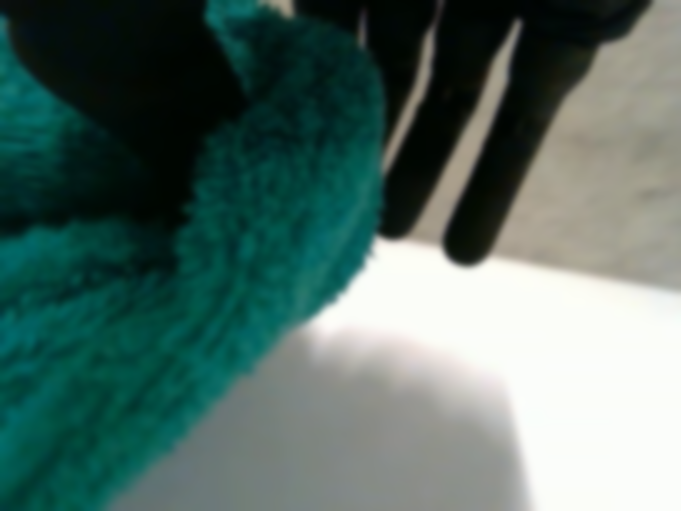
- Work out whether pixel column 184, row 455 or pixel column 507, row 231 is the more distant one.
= pixel column 507, row 231
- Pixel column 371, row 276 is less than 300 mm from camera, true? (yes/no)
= no
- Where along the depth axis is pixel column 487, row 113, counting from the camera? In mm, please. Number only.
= 506
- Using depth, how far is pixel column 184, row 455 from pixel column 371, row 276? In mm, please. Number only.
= 265
